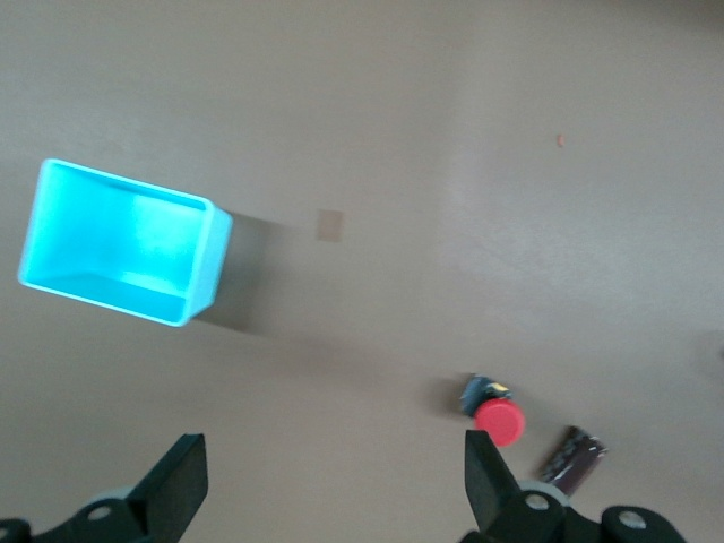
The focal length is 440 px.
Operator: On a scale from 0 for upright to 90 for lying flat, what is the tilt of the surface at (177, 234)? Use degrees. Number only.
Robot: 89
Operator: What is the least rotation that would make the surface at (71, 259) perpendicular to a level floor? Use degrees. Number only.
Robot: 6
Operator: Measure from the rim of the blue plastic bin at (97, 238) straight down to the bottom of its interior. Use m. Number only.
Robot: 0.069
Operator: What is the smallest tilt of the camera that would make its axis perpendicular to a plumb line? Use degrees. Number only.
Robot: 86
